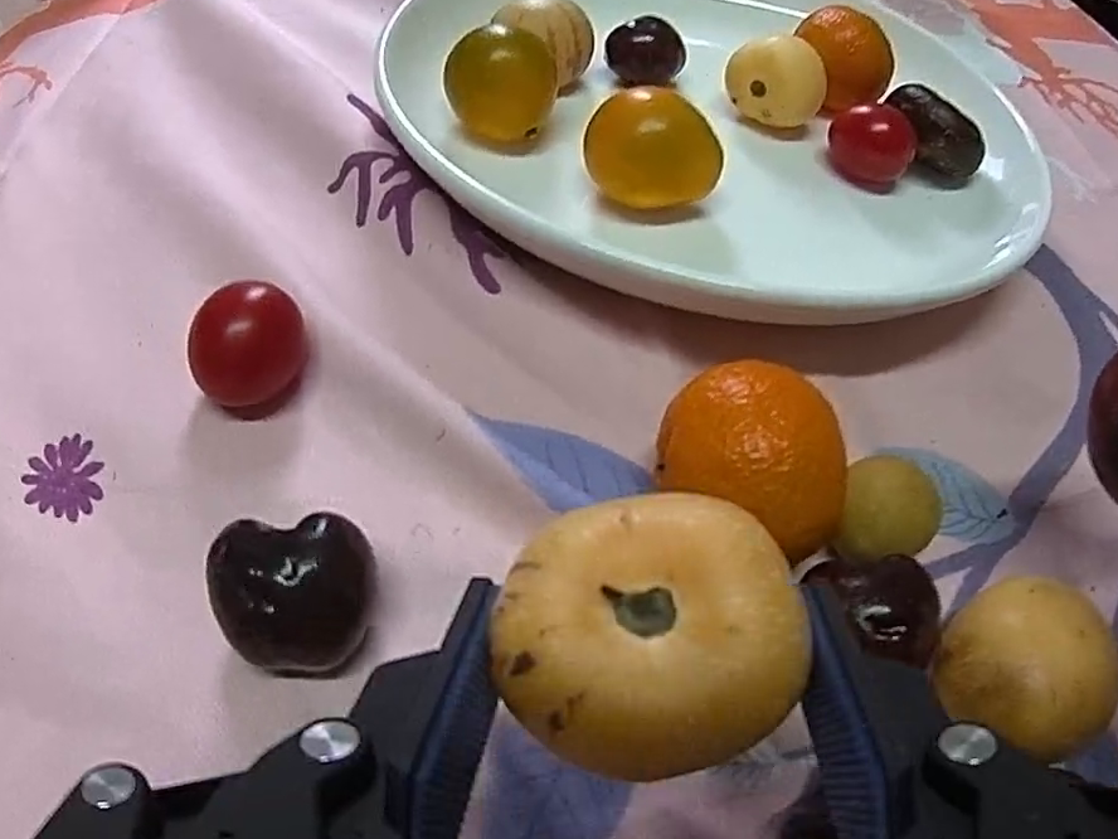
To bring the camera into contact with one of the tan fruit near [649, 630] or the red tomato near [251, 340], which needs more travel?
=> the red tomato
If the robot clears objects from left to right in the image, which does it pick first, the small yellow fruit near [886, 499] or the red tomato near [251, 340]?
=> the red tomato
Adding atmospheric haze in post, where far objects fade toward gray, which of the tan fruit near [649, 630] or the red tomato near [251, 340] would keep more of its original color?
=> the tan fruit
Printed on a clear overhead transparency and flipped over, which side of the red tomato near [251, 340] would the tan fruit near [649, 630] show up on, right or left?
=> left
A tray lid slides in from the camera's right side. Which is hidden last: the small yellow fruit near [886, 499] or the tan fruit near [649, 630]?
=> the tan fruit
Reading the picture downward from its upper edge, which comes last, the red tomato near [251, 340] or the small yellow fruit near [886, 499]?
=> the small yellow fruit
